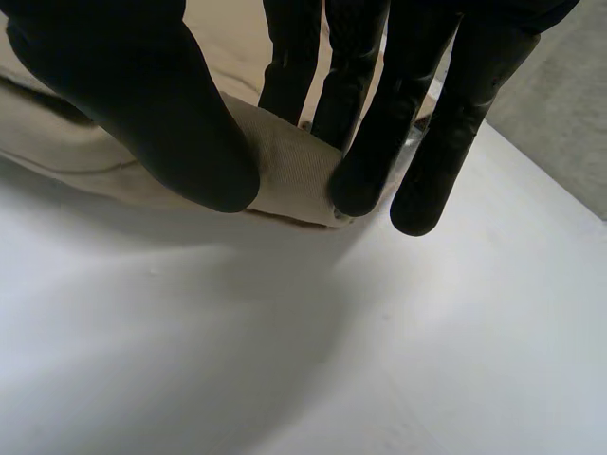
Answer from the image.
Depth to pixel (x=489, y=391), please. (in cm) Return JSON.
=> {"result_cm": 19.1}
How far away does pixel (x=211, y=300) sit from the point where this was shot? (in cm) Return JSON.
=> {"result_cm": 16.0}
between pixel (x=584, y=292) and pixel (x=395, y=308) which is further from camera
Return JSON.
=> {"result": "pixel (x=584, y=292)"}
